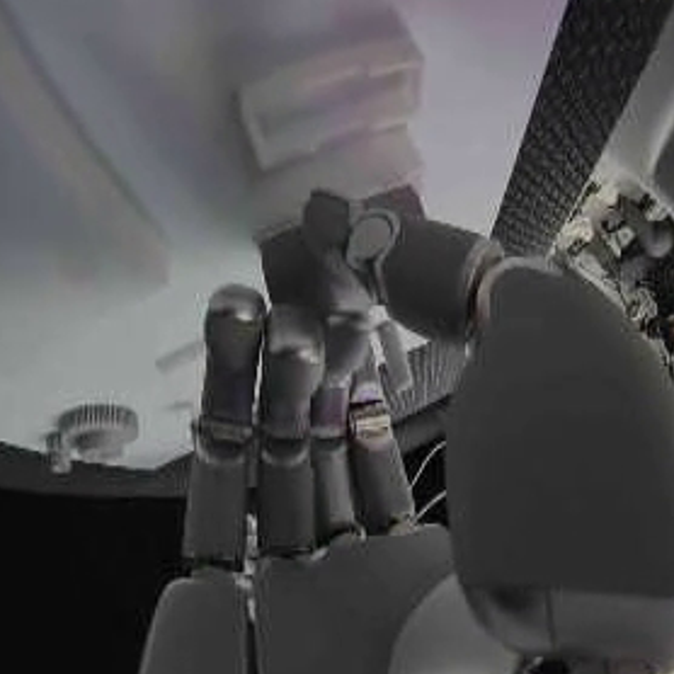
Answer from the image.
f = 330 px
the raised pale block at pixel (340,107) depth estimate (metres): 0.096
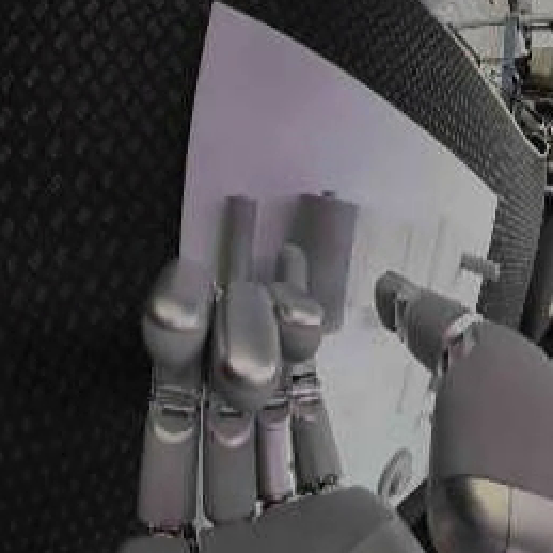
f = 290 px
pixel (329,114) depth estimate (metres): 0.160
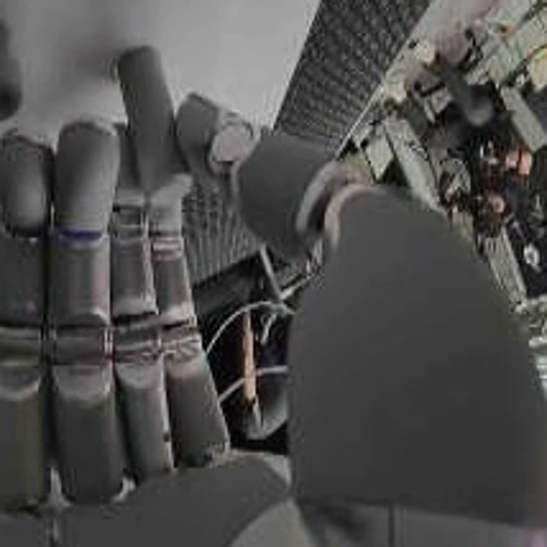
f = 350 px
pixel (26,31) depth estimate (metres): 0.073
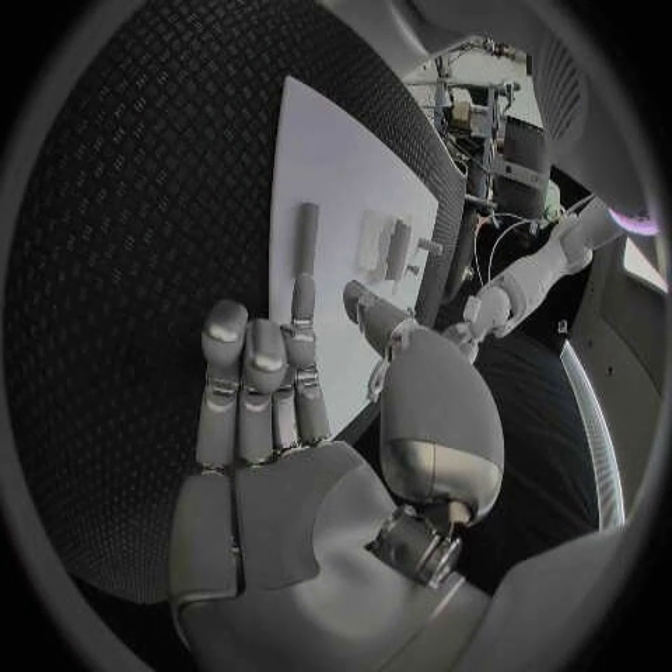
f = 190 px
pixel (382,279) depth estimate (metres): 0.258
